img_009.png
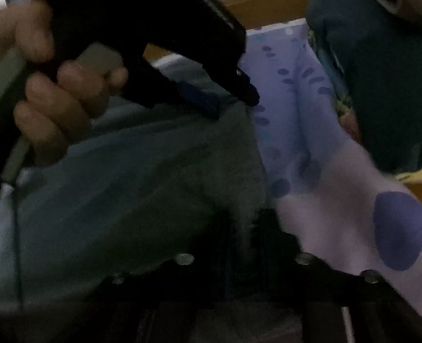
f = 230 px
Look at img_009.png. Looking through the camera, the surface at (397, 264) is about 7.3 cm away.
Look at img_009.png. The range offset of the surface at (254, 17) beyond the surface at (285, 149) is 12.3 cm.
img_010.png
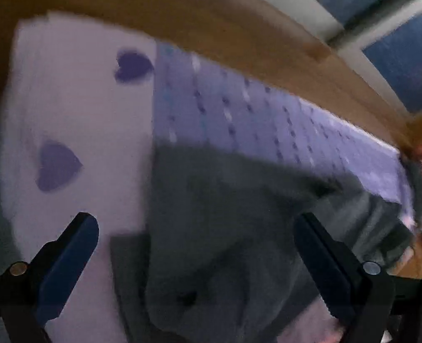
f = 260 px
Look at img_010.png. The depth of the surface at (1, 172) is 14.8 cm.
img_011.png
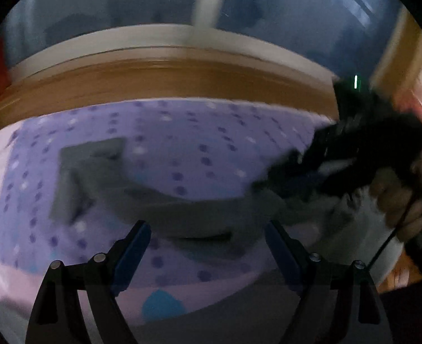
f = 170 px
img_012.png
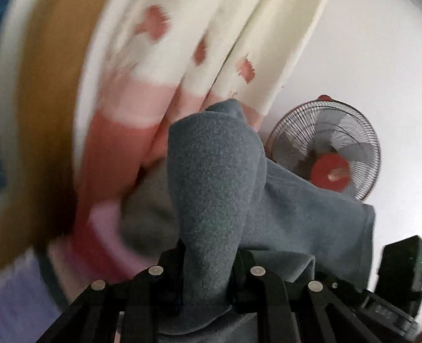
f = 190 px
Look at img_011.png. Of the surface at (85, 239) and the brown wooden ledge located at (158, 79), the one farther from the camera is the brown wooden ledge located at (158, 79).
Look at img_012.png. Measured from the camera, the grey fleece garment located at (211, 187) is 8.7 cm away.
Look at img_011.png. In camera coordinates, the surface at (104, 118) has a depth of 21.0 cm.
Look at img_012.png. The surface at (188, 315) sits 7.0 cm from the camera.
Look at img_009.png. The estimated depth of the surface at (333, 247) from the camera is 9.9 cm.
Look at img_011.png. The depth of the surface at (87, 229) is 13.5 cm.
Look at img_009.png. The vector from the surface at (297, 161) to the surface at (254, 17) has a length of 25.8 cm.
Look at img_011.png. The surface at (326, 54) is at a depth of 31.8 cm.
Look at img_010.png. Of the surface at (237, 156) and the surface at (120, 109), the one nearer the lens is the surface at (120, 109).
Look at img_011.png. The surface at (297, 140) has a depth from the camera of 30.0 cm.
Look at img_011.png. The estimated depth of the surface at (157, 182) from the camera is 18.8 cm.
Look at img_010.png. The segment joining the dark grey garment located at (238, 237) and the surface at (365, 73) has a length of 58.3 cm.
